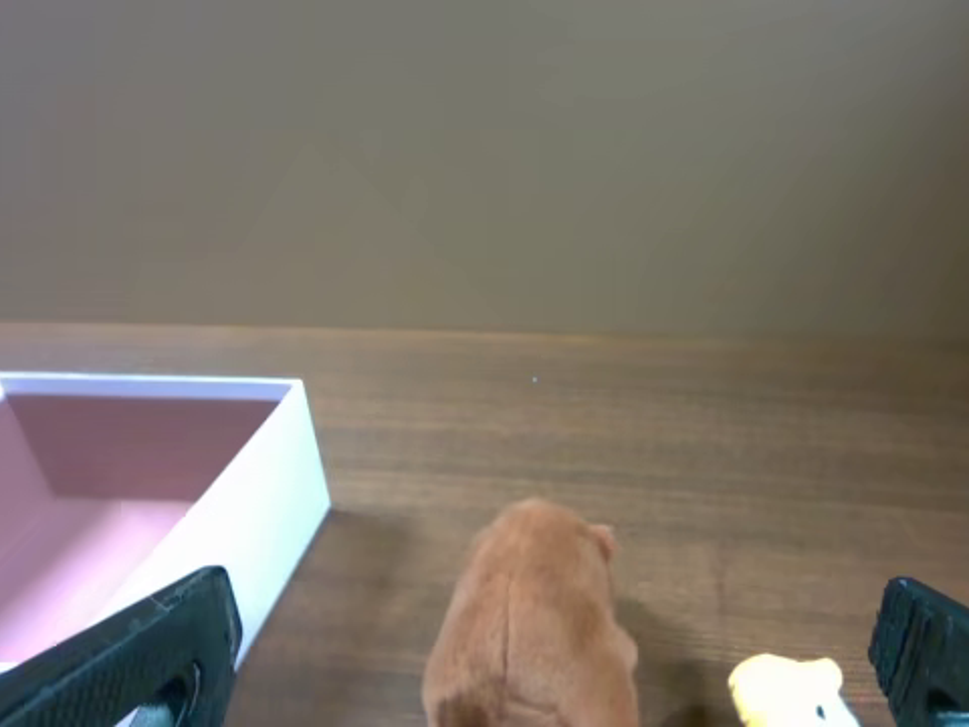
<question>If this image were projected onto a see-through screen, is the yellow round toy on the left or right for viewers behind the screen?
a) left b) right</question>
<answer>a)</answer>
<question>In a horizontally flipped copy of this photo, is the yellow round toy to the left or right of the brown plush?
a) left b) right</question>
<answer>a)</answer>
